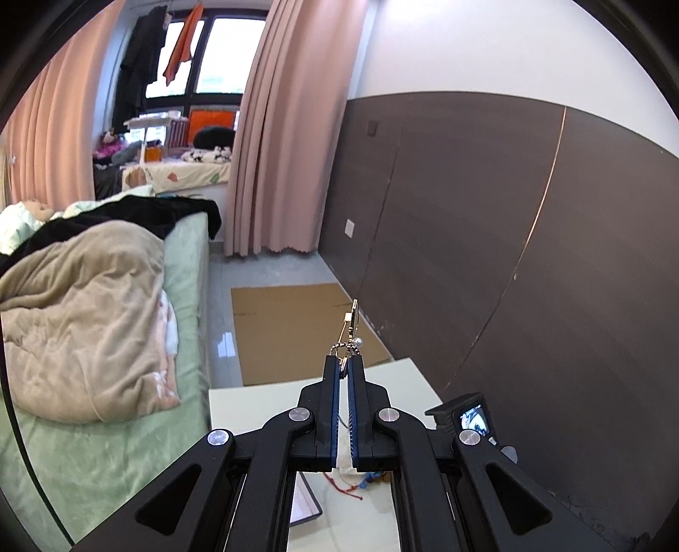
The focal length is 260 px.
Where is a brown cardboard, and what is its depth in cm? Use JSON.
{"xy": [286, 328], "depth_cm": 126.3}
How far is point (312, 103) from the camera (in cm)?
130.1
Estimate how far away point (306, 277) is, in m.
1.703
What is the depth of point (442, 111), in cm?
78.9
